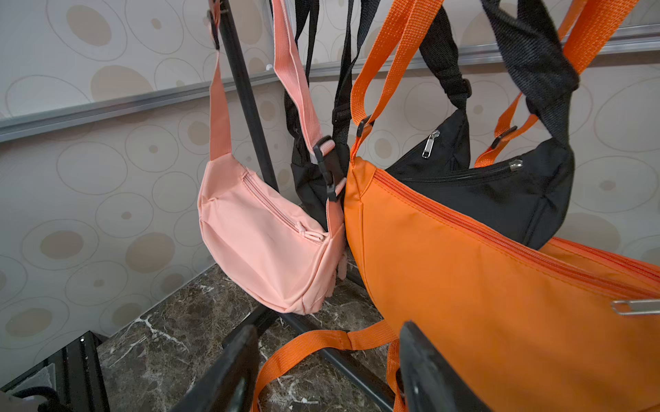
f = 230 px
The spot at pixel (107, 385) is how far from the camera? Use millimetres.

Looks like 443 millimetres.

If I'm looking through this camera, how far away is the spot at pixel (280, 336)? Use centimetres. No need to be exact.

48 centimetres.

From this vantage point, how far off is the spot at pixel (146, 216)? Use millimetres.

About 570 millimetres.

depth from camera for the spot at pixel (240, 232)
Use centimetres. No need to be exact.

Depth: 27 centimetres.

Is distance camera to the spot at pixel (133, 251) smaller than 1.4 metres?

Yes.

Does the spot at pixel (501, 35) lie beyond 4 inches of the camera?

Yes.

